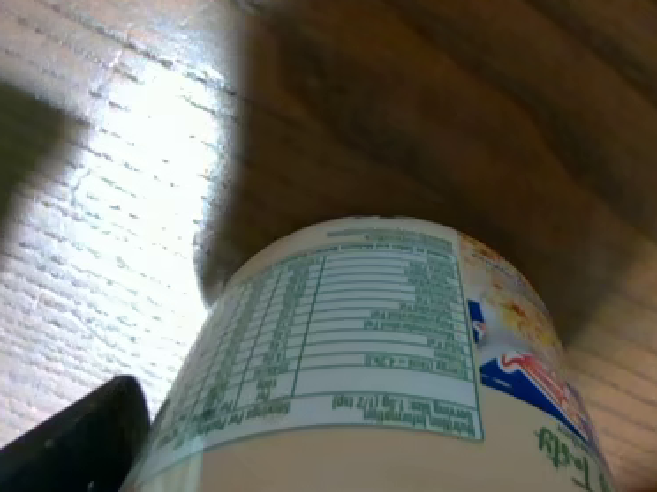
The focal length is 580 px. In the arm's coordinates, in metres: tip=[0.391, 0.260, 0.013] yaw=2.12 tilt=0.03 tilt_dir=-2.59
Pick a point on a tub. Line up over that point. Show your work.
Tub: at (385, 374)
Where the gripper would land: (395, 335)
Error right in the image: about -0.001 m
Error up in the image: about 0.025 m (as if seen from straight overhead; perspective puts the point's pixel below the landing spot)
Image right, in the arm's axes = (cos(yaw), sin(yaw)) = (cos(2.12), sin(2.12)) = (-0.522, 0.853)
Image up, in the arm's axes = (-sin(yaw), cos(yaw)) = (-0.853, -0.522)
Move = error right * image right + error up * image up = -0.001 * (-0.522, 0.853) + 0.025 * (-0.853, -0.522) = (-0.021, -0.014) m
New position = tip + move = (0.391, 0.260) + (-0.021, -0.014) = (0.370, 0.246) m
Distance to move = sqrt((-0.021)^2 + (-0.014)^2) = 0.025 m
Lined up before moving (within 0.02 m)? 0.025 >= 0.02, so no
